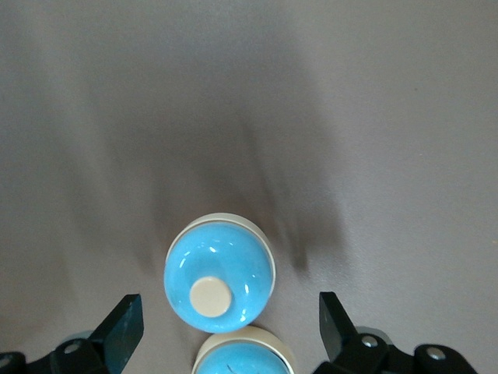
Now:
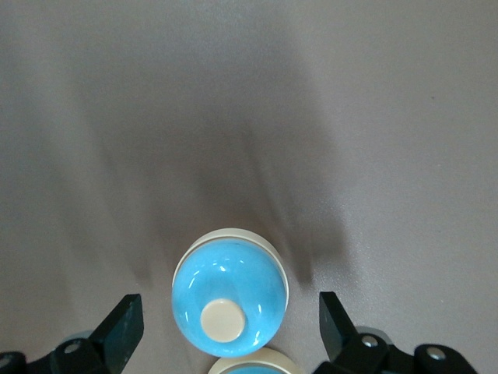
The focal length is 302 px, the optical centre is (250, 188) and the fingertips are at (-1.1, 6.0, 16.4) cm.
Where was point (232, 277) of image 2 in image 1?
[220, 257]
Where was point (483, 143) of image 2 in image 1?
[475, 141]
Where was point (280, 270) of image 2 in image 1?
[267, 253]
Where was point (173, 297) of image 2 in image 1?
[166, 275]
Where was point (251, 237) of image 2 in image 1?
[241, 221]
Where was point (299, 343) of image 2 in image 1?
[286, 323]
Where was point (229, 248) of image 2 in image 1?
[218, 231]
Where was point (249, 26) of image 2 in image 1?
[240, 18]
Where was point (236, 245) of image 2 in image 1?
[225, 228]
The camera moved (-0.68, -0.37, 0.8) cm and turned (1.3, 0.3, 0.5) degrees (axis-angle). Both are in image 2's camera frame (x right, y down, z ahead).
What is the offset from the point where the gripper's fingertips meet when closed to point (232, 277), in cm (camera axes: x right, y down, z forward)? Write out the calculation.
Same point in image 1: (220, 257)
Lens distortion: small
Corrected for the turn = (220, 257) rotated by (-1.3, -0.3, -0.5) degrees = (219, 265)
Parallax in x = 219 - 232 = -13 px
Pixels from centre = 219 - 250 = -31 px
Depth = (focal length · move right - pixels from centre · move ahead) / parallax = (302 · (-0.68) - (-31) · 0.8) / (-13) = (-205.36 - (-24.8)) / (-13) = -180.56 / (-13) = 13.9 cm
Right of the camera = (x - centre x) · depth / focal length = (232 - 250) · 13.9 / 302 = -0.8 cm
Down from the camera = (y - centre y) · depth / focal length = (277 - 188) · 13.9 / 302 = 4.1 cm
From the fingertips = (right, down, depth) - fingertips = (-0.8, 4.1, 13.9) - (-1.1, 6.0, 16.4) = (0.3, -1.9, -2.5) cm
Between the fingers? no
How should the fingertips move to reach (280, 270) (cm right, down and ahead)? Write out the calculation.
Same point in image 1: (267, 253)
Lens distortion: small
Corrected for the turn = (267, 253) rotated by (-1.3, -0.3, -0.5) degrees = (266, 260)
Parallax in x = 266 - 280 = -14 px
Pixels from centre = 266 - 250 = 16 px
Depth = (focal length · move right - pixels from centre · move ahead) / parallax = (302 · (-0.68) - 16 · 0.8) / (-14) = (-205.36 - 12.8) / (-14) = -218.16 / (-14) = 15.6 cm
Right of the camera = (x - centre x) · depth / focal length = (280 - 250) · 15.6 / 302 = 1.5 cm
Down from the camera = (y - centre y) · depth / focal length = (270 - 188) · 15.6 / 302 = 4.2 cm
From the fingertips = (right, down, depth) - fingertips = (1.5, 4.2, 15.6) - (-1.1, 6.0, 16.4) = (2.6, -1.8, -0.8) cm
Between the fingers? maybe
